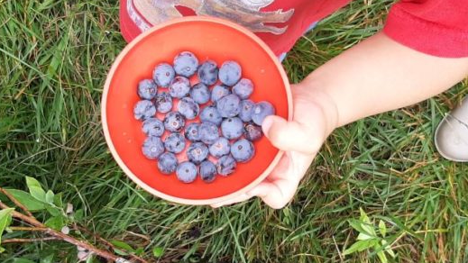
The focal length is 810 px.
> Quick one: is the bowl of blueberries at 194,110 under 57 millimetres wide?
no
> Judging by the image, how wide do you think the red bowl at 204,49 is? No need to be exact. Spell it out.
one hundred twenty-three millimetres
